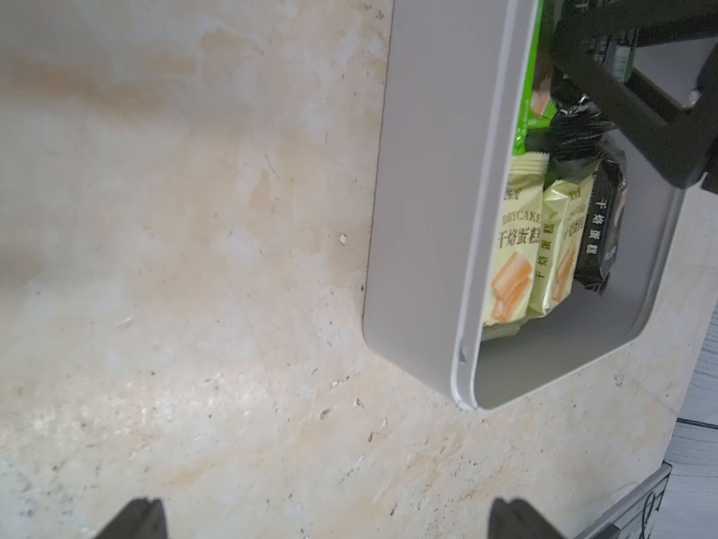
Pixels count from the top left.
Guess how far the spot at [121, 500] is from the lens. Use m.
0.150
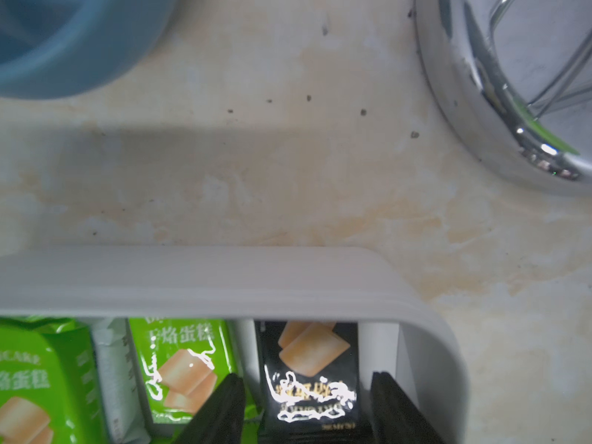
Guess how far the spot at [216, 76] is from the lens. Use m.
0.107
